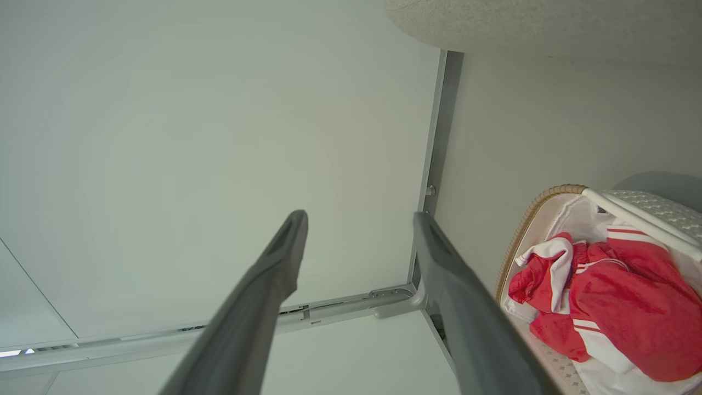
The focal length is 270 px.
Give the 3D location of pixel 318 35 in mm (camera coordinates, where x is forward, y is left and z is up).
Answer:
(607, 71, 365)

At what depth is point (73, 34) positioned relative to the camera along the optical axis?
0.514m

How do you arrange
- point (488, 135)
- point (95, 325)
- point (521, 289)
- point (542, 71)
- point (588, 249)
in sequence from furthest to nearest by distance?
1. point (95, 325)
2. point (488, 135)
3. point (542, 71)
4. point (521, 289)
5. point (588, 249)

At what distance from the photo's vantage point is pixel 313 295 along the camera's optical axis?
98.7 cm

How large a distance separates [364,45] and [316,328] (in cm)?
82.4

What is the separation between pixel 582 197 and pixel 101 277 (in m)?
1.140

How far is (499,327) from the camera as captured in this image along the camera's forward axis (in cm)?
6.3

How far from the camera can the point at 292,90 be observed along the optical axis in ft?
2.141

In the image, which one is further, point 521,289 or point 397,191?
point 397,191

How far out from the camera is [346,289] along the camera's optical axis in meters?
1.007

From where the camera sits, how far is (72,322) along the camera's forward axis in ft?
2.683

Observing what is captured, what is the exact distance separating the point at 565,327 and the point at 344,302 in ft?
2.464

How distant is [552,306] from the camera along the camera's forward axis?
0.357 m

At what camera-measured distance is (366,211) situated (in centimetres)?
85.8

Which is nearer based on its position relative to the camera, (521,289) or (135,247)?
(521,289)

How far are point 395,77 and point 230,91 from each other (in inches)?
15.89

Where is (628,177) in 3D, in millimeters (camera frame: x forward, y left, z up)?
(369, -401, 27)

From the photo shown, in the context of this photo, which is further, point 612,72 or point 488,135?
point 488,135

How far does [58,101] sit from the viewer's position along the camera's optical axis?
55.6cm

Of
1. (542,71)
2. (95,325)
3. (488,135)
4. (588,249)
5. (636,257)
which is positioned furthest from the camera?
(95,325)

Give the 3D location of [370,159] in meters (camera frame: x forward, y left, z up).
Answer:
(0.776, -0.060, 0.104)

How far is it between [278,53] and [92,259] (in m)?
0.770

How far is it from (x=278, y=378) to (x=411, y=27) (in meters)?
0.857
